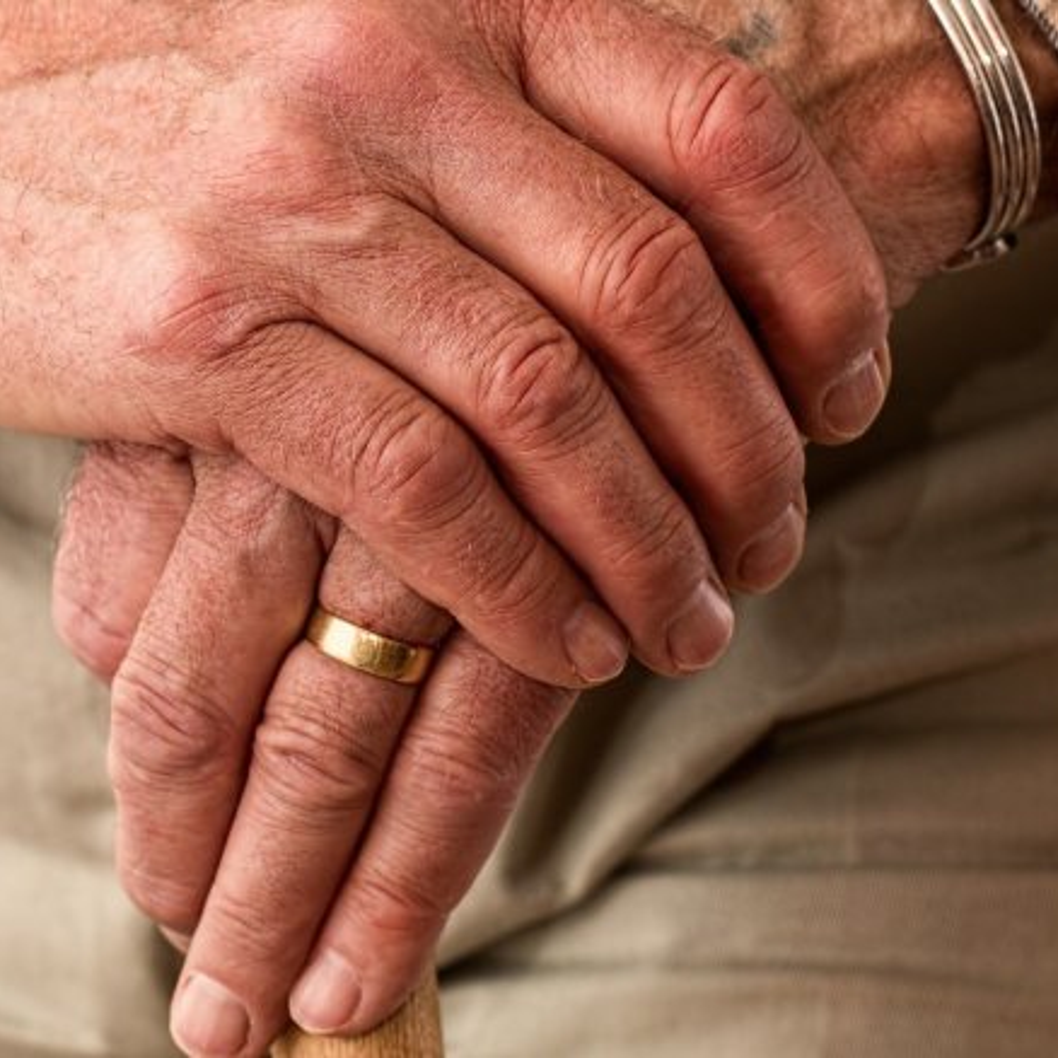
**Question:** What is the longest measurement of the gold wedding ring, in m? Round it.
**Answer:** 0.02 m.

**Question:** What is the depth value of the gold wedding ring, in m? Round it.
**Answer:** 0.57 m.

